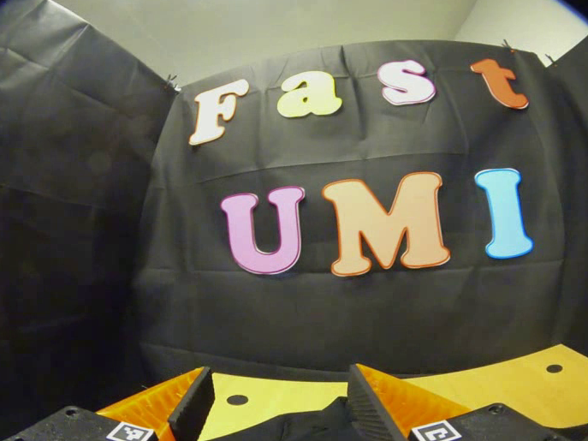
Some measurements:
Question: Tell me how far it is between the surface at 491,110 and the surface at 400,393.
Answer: 93.2cm

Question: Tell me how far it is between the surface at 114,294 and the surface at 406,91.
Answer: 124.8cm

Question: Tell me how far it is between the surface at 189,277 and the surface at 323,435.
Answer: 74.6cm

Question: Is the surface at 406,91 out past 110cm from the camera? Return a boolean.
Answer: false

